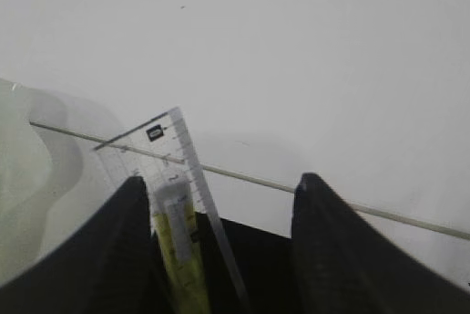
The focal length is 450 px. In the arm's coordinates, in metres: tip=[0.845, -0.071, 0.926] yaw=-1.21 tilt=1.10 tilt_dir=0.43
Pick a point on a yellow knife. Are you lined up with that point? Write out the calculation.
Yellow knife: pixel (182, 267)
Spot straight below the gripper: (237, 261)
Gap right in the image ~ -0.022 m
Gap up in the image ~ 0.001 m
Image right, in the arm's axes = (cos(yaw), sin(yaw)) = (cos(-1.21), sin(-1.21)) = (0.353, -0.936)
Image up, in the arm's axes = (-sin(yaw), cos(yaw)) = (0.936, 0.353)
Move = gap right * image right + gap up * image up = -0.022 * (0.353, -0.936) + 0.001 * (0.936, 0.353) = (-0.007, 0.021) m
Goal = tip + move = (0.845, -0.071) + (-0.007, 0.021) = (0.838, -0.050) m
Length of the move = sqrt((-0.007)**2 + 0.021**2) = 0.022 m
Lined up (within 0.02 m)? 0.022 >= 0.02, so no
